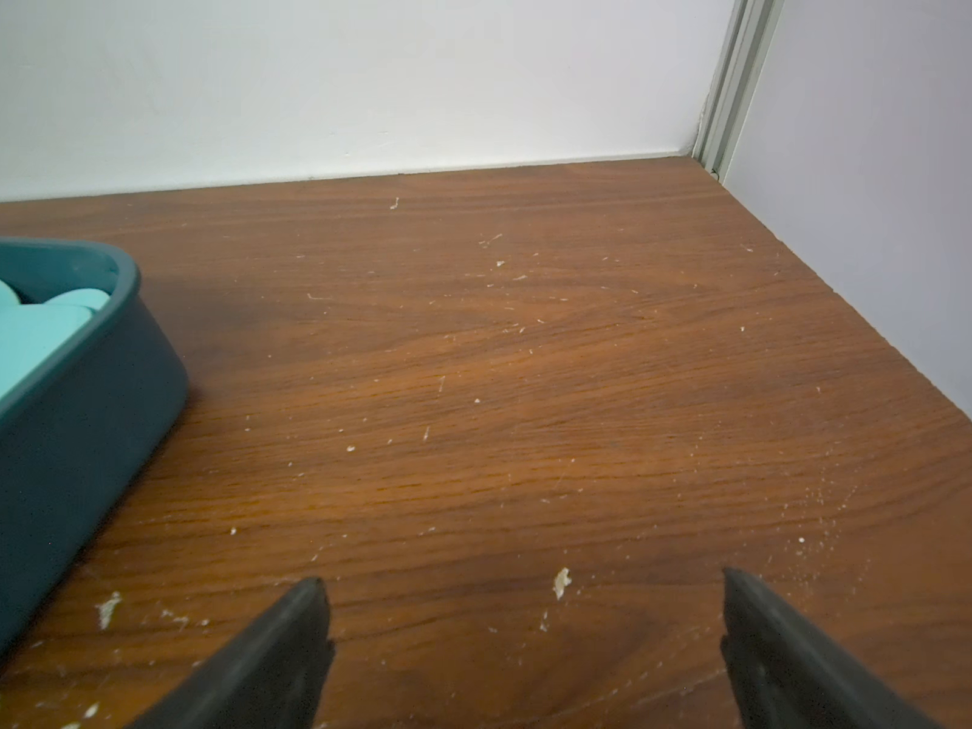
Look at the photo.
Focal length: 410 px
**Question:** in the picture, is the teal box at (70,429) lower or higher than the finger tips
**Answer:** Higher

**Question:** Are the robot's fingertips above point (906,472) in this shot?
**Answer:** No

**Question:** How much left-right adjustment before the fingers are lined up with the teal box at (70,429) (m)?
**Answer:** Left by 0.181 m

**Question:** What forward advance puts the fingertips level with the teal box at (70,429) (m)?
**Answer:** 0.074 m

